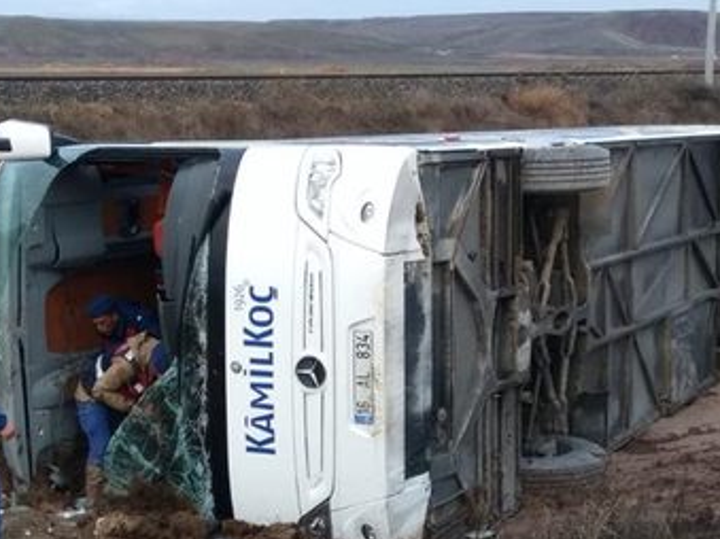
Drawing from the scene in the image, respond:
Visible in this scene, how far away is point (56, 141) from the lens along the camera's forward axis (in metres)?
7.64

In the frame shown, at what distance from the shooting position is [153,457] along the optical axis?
23.8 ft

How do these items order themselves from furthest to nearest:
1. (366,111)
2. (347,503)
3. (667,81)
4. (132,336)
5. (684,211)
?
(667,81) → (366,111) → (684,211) → (132,336) → (347,503)

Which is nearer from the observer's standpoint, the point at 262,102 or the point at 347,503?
the point at 347,503

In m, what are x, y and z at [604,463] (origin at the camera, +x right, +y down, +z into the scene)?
(1.34, 1.07, 8.41)

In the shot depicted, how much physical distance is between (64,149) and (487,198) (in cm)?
213

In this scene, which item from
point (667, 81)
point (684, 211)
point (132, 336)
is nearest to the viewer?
point (132, 336)

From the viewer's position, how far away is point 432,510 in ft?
22.5

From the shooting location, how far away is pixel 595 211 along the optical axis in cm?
866

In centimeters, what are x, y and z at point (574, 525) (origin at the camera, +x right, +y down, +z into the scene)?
(101, 120, 717)

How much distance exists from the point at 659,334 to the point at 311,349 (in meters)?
4.38

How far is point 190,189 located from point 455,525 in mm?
1989

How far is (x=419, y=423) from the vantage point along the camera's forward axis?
6610 mm

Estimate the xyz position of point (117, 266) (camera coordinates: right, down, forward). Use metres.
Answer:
(-1.36, -0.02, 8.49)

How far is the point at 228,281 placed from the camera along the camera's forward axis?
6.69 m

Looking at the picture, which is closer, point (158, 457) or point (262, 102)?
point (158, 457)

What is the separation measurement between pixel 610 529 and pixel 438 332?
1220 millimetres

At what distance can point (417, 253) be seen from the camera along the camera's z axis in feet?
21.5

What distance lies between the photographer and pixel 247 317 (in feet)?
21.8

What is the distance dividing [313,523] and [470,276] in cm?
138

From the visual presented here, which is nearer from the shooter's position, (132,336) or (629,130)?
(132,336)

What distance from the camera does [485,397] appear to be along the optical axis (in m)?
7.29

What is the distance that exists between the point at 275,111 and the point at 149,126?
3.83 metres
